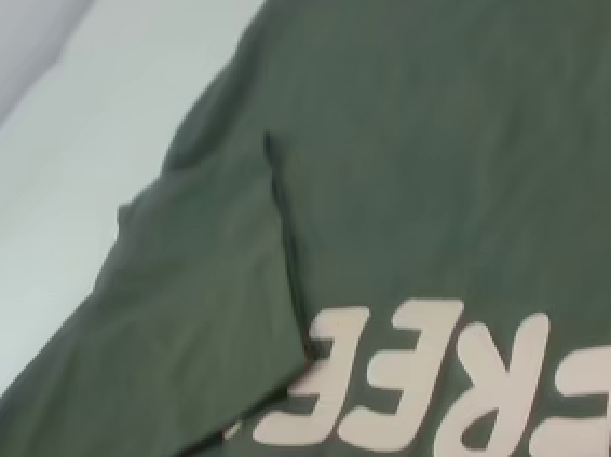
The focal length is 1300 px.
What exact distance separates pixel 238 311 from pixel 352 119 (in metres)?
0.10

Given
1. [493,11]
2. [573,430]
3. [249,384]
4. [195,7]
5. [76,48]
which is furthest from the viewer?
[76,48]

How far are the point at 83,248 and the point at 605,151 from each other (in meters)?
0.33

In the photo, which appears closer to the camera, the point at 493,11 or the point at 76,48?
the point at 493,11

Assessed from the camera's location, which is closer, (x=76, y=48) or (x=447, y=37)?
(x=447, y=37)

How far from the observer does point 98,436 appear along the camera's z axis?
20.63 inches

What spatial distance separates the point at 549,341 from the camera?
0.38 metres

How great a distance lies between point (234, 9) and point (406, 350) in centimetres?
38.7

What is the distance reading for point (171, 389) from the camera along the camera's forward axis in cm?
50.9

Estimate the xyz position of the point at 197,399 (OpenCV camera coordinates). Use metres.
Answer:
(-0.041, 0.065, 0.492)

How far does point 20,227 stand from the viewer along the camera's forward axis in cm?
76.7

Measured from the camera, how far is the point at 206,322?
20.69 inches

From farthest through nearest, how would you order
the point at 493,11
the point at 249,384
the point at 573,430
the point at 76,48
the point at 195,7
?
the point at 76,48, the point at 195,7, the point at 493,11, the point at 249,384, the point at 573,430

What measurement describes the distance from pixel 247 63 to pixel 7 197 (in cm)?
22.1

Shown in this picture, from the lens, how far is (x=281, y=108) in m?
0.62

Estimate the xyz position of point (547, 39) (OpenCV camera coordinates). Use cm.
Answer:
(8.9, -6.9, 49.7)

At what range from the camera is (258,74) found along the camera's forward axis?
670mm

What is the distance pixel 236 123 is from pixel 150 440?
203mm

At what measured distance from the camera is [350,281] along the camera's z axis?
474 mm

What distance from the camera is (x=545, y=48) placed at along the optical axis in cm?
49.4

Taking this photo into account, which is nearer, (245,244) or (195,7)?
(245,244)

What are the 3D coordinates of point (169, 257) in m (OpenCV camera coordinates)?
(-0.062, 0.013, 0.592)

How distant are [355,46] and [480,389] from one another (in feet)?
0.86
